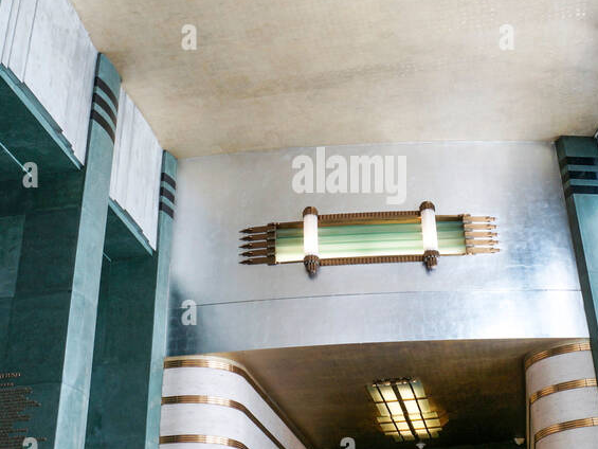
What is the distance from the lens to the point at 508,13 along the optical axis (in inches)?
387

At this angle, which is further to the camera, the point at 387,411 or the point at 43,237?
the point at 387,411

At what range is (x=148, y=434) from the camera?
406 inches

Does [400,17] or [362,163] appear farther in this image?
[362,163]

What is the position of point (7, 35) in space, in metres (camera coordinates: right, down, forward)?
(-2.77, -1.80, 8.14)

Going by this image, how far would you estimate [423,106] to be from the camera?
1134 centimetres

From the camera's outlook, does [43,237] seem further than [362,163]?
No

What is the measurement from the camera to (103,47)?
1027 cm

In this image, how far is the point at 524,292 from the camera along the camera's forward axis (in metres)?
11.1

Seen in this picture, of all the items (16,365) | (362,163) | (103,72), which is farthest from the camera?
(362,163)

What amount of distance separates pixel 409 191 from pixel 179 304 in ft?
11.8

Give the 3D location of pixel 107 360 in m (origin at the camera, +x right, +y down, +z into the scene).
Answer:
(-2.45, 1.75, 10.88)

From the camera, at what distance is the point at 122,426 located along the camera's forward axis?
34.1 feet

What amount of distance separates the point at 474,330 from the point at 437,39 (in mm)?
3791

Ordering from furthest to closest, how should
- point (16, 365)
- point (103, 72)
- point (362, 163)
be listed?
1. point (362, 163)
2. point (103, 72)
3. point (16, 365)

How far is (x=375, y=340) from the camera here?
10777 millimetres

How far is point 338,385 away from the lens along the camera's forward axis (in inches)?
475

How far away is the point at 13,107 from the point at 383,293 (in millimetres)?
5234

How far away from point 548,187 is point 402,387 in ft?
11.8

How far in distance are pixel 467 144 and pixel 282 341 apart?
13.2ft

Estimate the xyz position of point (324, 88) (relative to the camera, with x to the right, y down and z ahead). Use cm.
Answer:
(35, -179, 1096)

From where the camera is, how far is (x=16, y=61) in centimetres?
828

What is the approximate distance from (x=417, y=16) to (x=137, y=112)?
4.04 m
